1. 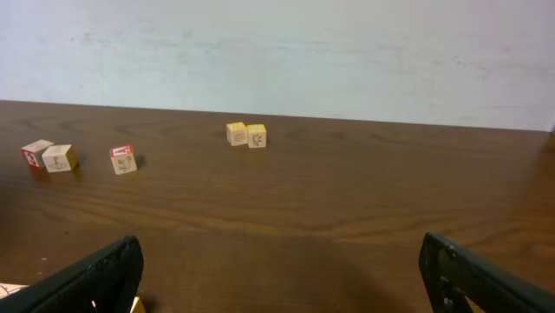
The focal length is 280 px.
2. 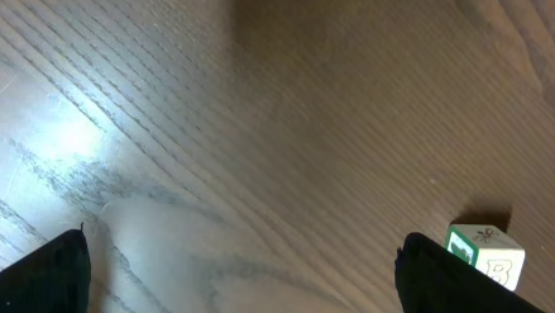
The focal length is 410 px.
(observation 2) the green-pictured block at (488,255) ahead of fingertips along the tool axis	0.104 m.
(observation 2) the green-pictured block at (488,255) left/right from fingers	Right 0.142 m.
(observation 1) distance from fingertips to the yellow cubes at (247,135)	0.389 m.
